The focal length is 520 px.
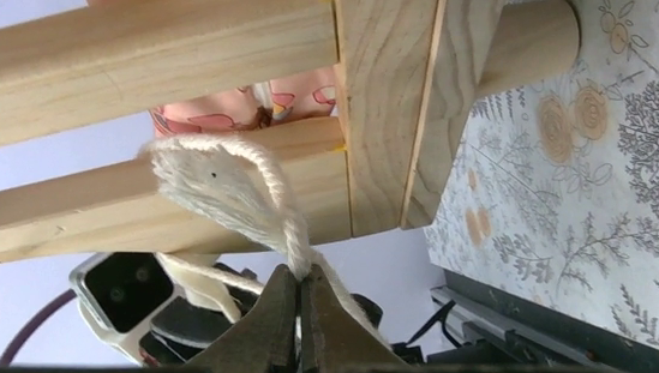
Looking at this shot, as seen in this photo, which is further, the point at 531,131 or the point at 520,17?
the point at 531,131

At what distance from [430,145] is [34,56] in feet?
0.421

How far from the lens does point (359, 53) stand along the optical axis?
0.460 feet

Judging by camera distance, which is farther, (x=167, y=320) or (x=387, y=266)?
(x=387, y=266)

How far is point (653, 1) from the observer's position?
202 millimetres

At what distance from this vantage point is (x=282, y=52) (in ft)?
0.439

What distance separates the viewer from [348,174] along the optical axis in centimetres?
20.5

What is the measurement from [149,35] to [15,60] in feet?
0.111

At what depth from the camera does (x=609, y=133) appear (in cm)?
24.6

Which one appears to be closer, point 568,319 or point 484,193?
point 568,319

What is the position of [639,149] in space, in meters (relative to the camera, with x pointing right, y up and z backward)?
(0.131, 0.015, -0.227)

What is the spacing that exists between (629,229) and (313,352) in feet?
0.705

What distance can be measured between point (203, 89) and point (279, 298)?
61mm

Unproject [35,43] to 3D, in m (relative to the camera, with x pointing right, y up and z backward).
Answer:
(-0.072, 0.035, -0.124)

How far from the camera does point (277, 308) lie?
106mm

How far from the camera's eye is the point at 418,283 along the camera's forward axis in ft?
2.651

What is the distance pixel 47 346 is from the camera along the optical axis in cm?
76.2
